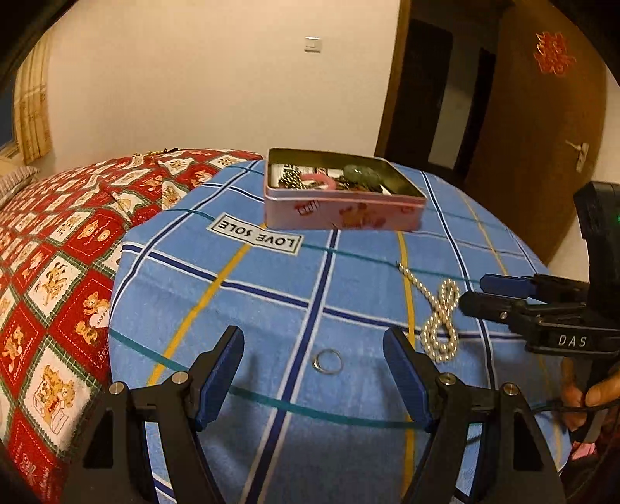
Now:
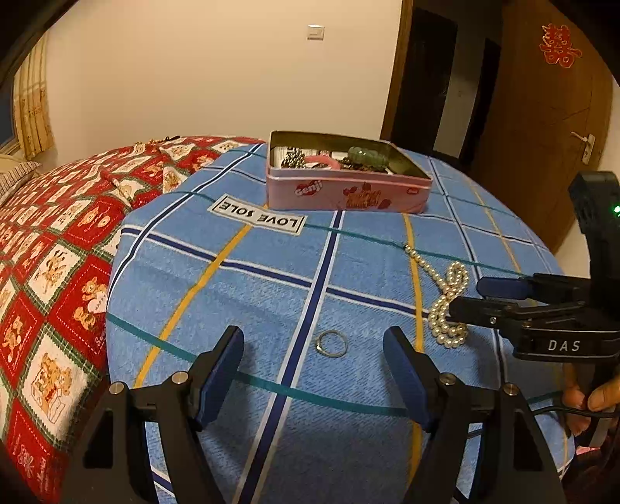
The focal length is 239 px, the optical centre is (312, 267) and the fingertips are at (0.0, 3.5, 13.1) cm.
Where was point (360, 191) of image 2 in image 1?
[356, 211]
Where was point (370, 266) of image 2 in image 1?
[365, 286]
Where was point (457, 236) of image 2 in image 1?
[450, 253]
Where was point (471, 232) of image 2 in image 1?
[464, 248]
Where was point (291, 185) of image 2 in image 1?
[289, 205]
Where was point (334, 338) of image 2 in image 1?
[331, 356]
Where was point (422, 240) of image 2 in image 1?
[415, 259]
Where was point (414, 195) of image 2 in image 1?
[409, 214]
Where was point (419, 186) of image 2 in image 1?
[413, 204]
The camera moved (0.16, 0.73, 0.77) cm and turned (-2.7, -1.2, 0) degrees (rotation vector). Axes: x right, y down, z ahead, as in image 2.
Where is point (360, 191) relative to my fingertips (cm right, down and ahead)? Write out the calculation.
Match in image 1: (356, 211)
Lens distortion: small
With the camera's turn undone = (356, 211) rotated by (2.7, 1.2, 0) degrees = (362, 199)
Shift in y = 199 - 191 = 8 px, too small to triangulate
Estimated depth ≈ 24.5 cm
Right of the camera ≈ 5.2 cm
Down from the camera ≈ -8.1 cm
From the fingertips = (right, down, depth) - fingertips = (5.2, -8.1, 24.5) - (0.0, 3.5, 13.1) = (5.2, -11.6, 11.4) cm
Between the fingers? no
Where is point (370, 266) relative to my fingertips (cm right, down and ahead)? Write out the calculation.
Match in image 1: (365, 286)
Lens distortion: small
With the camera's turn undone = (365, 286) rotated by (2.7, 1.2, 0) degrees = (370, 275)
Shift in y = 275 - 266 = 9 px, too small to triangulate
Estimated depth ≈ 19.5 cm
Right of the camera = (x - centre x) * depth / focal length = (370 - 312) * 19.5 / 239 = 4.7 cm
Down from the camera = (y - centre y) * depth / focal length = (266 - 267) * 19.5 / 239 = -0.1 cm
From the fingertips = (right, down, depth) - fingertips = (4.7, -0.1, 19.5) - (0.0, 3.5, 13.1) = (4.7, -3.6, 6.4) cm
Between the fingers? no
